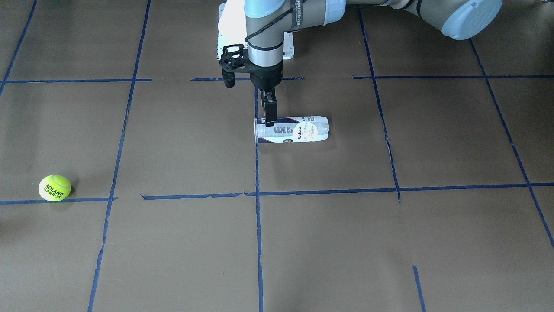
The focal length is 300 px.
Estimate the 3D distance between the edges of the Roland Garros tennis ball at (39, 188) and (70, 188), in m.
0.067
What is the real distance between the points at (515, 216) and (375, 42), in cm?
70.4
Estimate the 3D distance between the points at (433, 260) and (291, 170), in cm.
44.4
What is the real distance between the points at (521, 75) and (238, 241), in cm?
113.1
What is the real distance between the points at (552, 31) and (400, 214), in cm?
101.3
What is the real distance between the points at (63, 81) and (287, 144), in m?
0.751
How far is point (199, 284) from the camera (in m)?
0.732
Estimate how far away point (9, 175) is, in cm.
82.0
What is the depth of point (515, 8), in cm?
119.8
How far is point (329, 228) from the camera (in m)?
0.805
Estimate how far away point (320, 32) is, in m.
1.093
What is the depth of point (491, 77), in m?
1.043
